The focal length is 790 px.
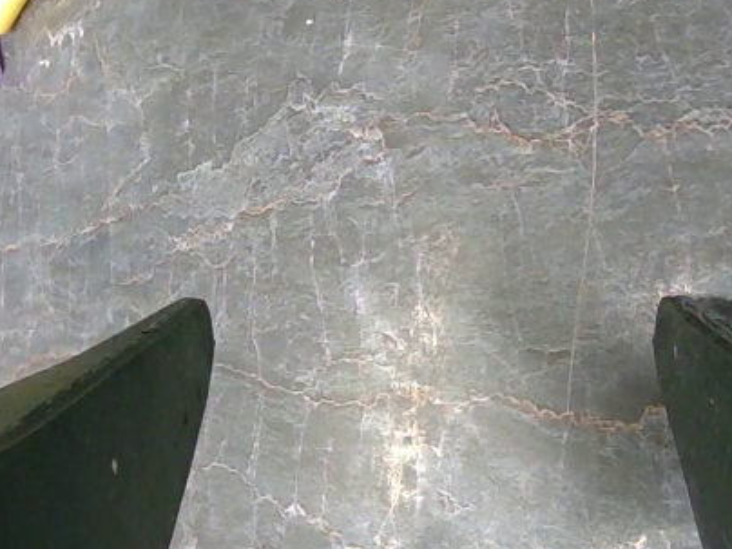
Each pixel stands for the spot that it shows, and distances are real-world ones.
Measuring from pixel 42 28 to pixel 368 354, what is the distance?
250 millimetres

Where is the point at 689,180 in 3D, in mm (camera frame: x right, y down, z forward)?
(64, -19, 148)

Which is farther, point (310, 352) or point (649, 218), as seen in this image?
point (310, 352)

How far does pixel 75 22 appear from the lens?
0.339 metres

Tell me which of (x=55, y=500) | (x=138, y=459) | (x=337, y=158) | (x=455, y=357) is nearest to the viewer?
(x=55, y=500)

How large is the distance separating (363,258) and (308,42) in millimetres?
70

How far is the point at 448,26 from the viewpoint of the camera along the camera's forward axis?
19.4cm

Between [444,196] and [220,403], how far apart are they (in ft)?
0.346

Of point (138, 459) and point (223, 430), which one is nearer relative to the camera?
point (138, 459)

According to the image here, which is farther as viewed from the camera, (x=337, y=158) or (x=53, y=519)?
(x=337, y=158)

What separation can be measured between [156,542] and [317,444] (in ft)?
0.310

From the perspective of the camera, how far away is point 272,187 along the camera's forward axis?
0.239 meters

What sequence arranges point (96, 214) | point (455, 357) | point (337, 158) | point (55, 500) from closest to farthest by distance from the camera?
point (55, 500), point (455, 357), point (337, 158), point (96, 214)

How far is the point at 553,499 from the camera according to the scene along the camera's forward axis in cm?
16.7

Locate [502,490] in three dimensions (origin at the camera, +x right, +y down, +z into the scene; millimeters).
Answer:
(31, 48, 176)

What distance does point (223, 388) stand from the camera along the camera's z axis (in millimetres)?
250

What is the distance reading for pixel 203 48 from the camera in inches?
10.62

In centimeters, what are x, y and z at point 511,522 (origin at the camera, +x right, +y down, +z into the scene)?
(3.3, 5.4, 17.4)

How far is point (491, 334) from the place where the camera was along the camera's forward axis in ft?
0.590

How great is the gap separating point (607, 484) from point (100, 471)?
0.326 feet

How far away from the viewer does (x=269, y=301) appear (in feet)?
0.778

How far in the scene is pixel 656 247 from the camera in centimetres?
15.3

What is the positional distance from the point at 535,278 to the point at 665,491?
0.169 feet
